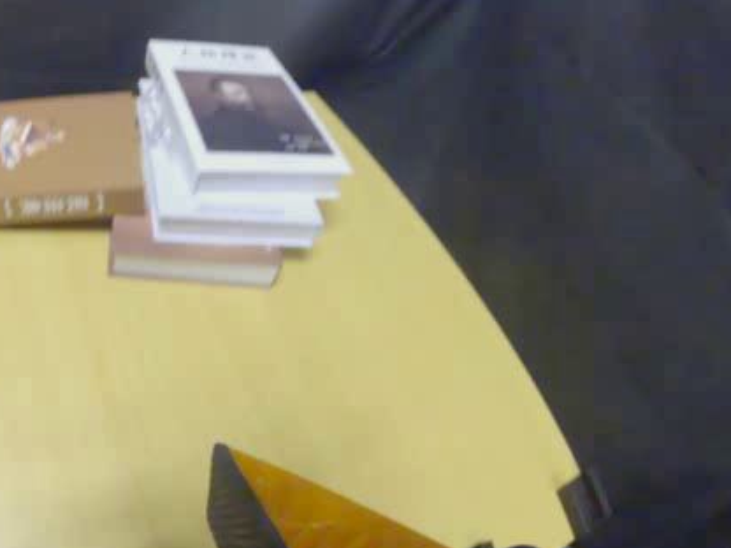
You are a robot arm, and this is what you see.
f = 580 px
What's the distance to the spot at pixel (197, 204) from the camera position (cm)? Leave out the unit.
51.6

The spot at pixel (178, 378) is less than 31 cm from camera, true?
No.

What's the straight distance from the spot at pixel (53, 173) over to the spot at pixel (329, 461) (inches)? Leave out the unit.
15.7

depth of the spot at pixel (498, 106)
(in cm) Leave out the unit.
114.8

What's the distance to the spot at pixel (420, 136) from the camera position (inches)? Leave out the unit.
49.6

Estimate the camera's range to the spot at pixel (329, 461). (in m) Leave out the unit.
0.473

